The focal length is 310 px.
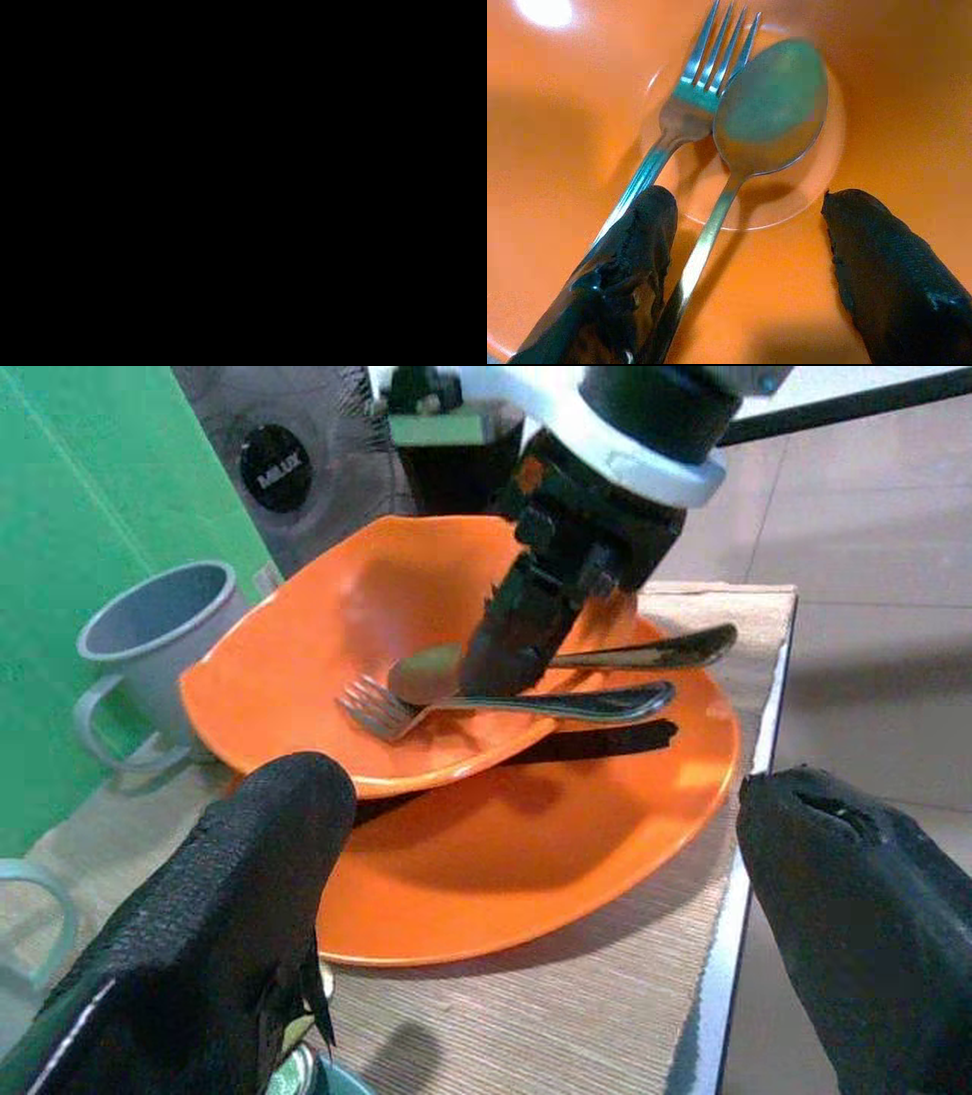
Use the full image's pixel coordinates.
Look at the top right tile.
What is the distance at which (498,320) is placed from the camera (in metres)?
0.091

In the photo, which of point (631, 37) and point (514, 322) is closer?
point (514, 322)

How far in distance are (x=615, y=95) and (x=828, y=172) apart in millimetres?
97

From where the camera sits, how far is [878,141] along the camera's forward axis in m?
0.111

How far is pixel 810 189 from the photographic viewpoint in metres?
0.120

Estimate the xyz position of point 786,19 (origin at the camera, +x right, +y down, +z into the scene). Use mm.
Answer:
(24, -66, 125)

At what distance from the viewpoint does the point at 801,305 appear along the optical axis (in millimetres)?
94

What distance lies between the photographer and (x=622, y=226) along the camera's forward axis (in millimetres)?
72

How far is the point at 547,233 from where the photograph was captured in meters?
0.105

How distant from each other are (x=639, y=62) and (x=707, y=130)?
45 mm

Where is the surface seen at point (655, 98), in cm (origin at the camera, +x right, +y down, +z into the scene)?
(-3.2, -3.6, 13.4)

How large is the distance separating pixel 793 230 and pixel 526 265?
8.8 cm

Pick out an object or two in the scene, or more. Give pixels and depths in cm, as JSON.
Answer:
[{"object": "steel fork", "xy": [703, 83], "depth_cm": 12.5}]

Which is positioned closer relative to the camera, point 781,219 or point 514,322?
point 514,322

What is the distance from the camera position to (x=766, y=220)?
0.396ft

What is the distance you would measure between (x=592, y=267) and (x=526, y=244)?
0.055 metres

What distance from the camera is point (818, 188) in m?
0.120
